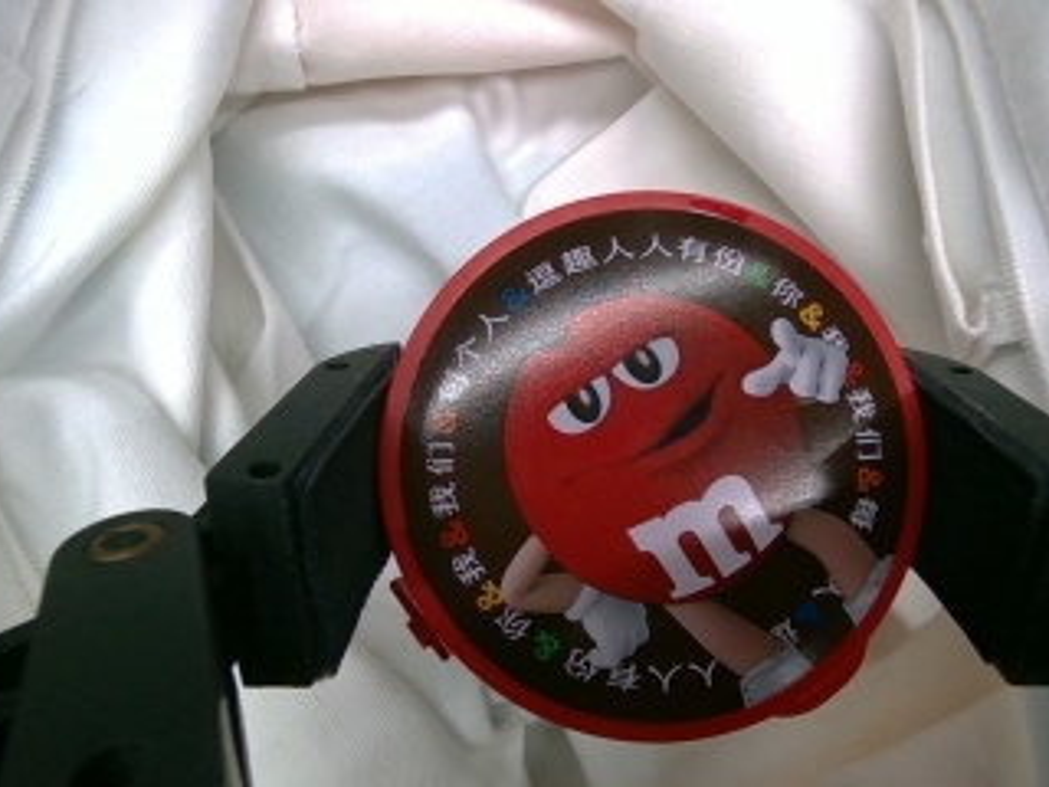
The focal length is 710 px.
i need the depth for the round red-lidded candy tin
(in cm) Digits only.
7.1
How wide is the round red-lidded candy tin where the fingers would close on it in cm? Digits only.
5.7
